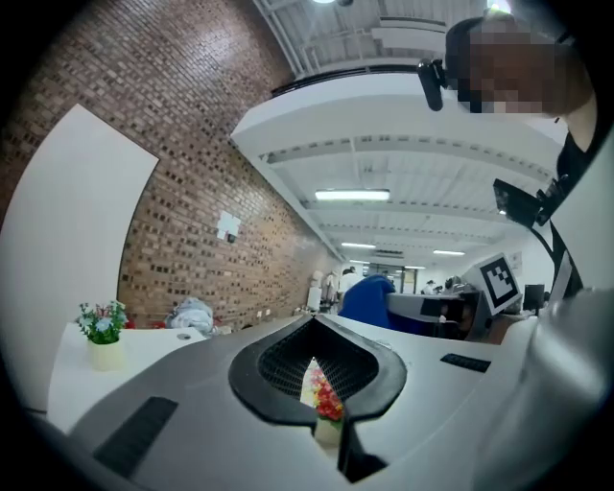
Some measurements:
Operator: Pick the nearer of the surface at (217, 214) and the surface at (265, 181).
Robot: surface at (217, 214)
Operator: How far does the camera sit from the surface at (215, 309)? (Unit: m) Digits only.
Robot: 1.42
Operator: Of the surface at (297, 282) and the surface at (205, 198), which has the smaller depth?
Robot: surface at (205, 198)
Operator: Can you tell me whether the surface at (383, 311) or the surface at (287, 147) is closer to the camera?
Robot: surface at (383, 311)
